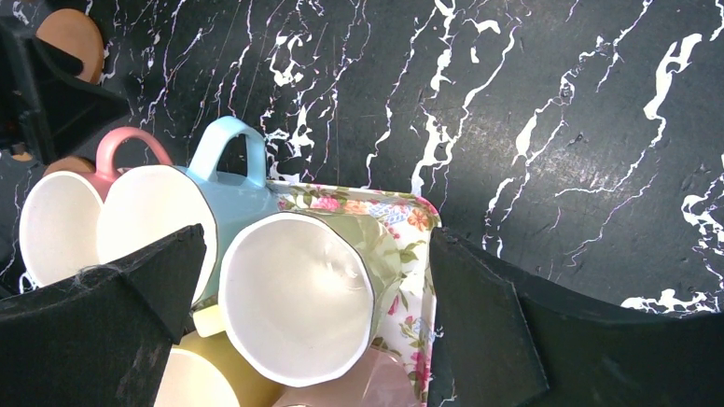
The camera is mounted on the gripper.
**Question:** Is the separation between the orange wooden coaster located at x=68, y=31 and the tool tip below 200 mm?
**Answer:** No

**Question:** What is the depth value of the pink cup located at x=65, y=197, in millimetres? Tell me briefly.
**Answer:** Its depth is about 266 mm.

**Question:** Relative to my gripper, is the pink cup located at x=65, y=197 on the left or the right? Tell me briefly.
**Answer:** Left, that's it.

